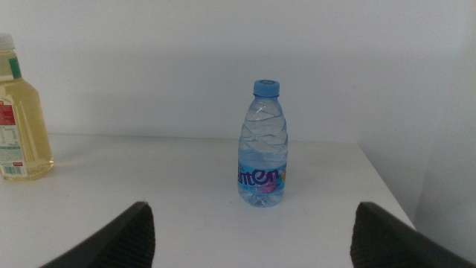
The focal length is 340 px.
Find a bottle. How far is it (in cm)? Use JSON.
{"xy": [263, 138], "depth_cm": 42.8}
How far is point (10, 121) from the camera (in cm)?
47.1
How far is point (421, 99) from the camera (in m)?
0.63
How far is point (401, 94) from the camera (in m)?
0.63
